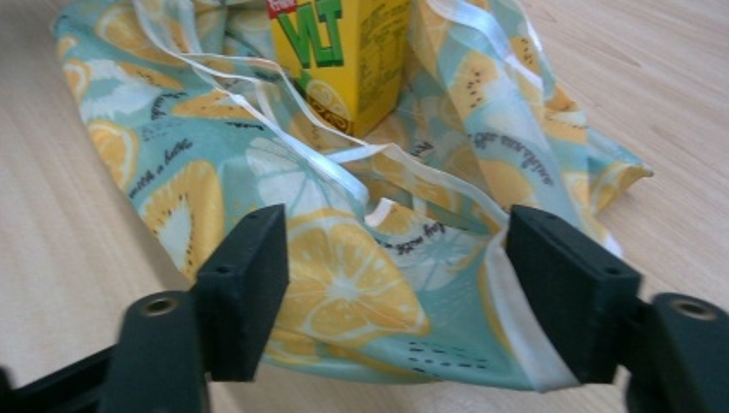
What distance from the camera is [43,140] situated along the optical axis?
0.219 m

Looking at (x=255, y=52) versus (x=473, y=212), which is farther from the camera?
(x=255, y=52)

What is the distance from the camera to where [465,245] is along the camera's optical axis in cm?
16.2

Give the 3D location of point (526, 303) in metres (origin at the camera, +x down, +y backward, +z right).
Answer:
(0.023, -0.089, 0.039)

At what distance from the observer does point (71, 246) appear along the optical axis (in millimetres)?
183

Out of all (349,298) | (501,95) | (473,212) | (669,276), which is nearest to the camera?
(349,298)

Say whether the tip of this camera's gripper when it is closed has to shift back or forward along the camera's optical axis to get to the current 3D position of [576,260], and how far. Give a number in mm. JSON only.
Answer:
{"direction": "back", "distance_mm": 39}

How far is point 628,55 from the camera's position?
0.277m

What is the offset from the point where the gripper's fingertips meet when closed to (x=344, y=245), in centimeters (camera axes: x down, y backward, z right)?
(0.6, -1.0, -1.5)

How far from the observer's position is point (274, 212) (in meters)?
0.094

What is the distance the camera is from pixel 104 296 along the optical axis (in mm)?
171

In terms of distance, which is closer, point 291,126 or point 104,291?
point 104,291

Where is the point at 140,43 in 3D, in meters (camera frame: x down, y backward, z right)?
(-0.092, -0.210, -0.127)

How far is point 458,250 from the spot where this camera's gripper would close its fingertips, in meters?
0.058

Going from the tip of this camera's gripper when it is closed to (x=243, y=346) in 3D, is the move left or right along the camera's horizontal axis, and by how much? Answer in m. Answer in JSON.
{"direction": "left", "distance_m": 0.031}

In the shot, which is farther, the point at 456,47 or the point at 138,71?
the point at 138,71

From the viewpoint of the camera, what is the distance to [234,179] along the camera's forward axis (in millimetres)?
139

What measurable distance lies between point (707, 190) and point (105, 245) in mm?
329

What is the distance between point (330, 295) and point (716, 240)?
8.41 inches

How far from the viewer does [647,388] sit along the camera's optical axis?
6.3 centimetres

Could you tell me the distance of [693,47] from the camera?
284mm

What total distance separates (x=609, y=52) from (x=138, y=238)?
13.32 inches

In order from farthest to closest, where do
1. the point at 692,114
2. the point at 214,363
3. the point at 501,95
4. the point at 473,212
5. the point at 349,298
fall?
1. the point at 692,114
2. the point at 473,212
3. the point at 501,95
4. the point at 349,298
5. the point at 214,363

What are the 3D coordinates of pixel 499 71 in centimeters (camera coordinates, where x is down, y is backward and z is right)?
(-5.2, -14.5, 5.3)

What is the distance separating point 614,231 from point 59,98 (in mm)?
341
